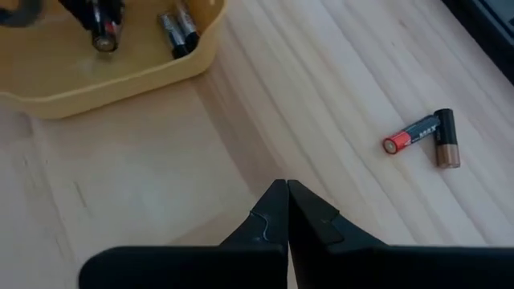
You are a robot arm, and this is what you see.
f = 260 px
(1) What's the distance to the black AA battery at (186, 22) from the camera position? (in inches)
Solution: Close to 7.9 inches.
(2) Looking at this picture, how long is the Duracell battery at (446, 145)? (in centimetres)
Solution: 4.8 centimetres.
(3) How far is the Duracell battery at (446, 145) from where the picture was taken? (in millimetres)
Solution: I'd say 203 millimetres.
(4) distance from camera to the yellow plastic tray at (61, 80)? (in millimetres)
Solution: Close to 184 millimetres.
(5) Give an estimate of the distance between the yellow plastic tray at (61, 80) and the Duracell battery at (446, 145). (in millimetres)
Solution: Straight line: 293 millimetres.
